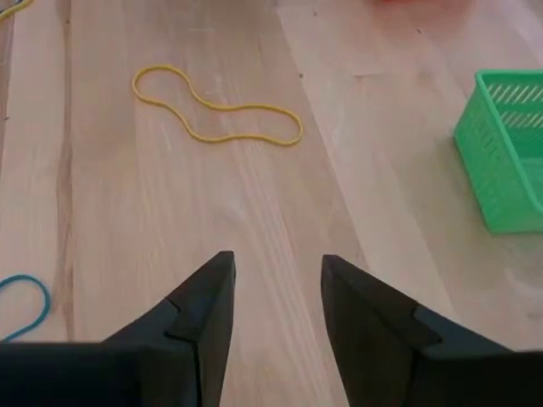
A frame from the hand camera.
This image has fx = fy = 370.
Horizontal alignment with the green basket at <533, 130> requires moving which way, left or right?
Right

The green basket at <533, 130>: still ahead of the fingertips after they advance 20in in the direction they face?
No

